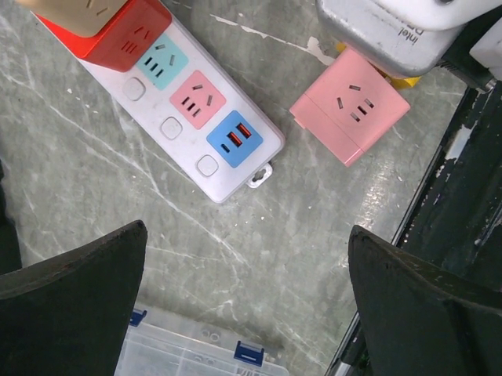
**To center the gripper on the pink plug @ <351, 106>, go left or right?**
Right.

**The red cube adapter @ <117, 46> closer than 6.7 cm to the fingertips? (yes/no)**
No.

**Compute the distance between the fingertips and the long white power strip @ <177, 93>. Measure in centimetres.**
16.1 cm.

